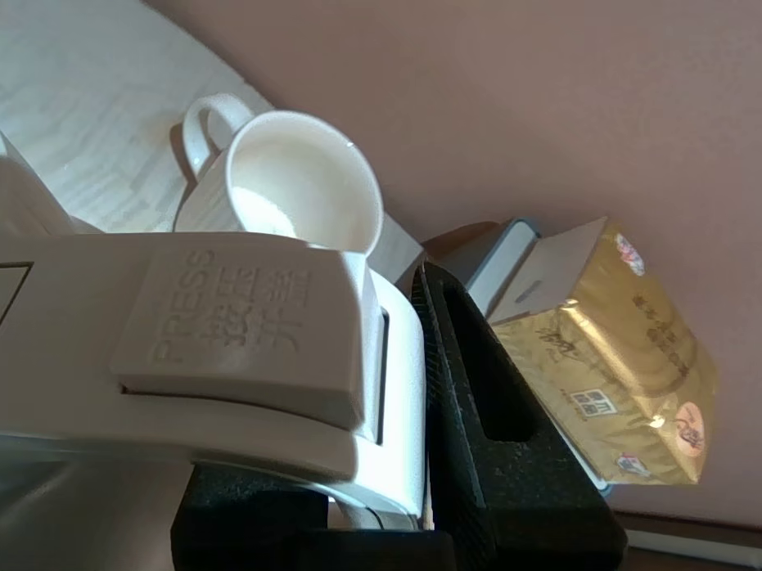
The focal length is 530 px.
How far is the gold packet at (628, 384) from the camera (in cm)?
30.8
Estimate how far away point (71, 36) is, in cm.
32.3
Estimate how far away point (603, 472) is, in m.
0.332
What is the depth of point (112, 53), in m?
0.334
